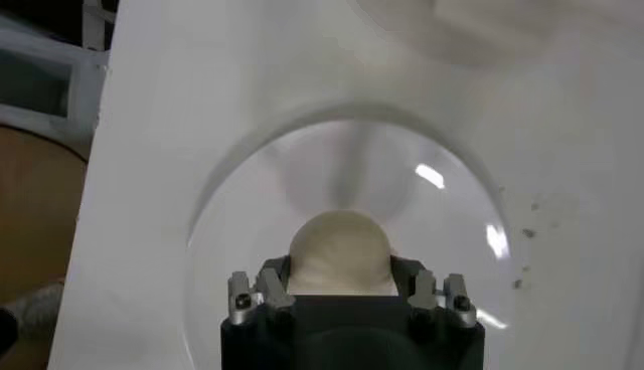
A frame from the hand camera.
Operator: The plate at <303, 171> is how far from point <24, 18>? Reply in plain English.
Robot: They're about 773 millimetres apart.
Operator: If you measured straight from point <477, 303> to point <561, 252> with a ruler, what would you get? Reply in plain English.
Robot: I'd say 113 millimetres.
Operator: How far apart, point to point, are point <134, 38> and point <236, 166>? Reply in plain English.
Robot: About 147 millimetres, straight-line.
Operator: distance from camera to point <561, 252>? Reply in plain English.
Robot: That's 356 millimetres.
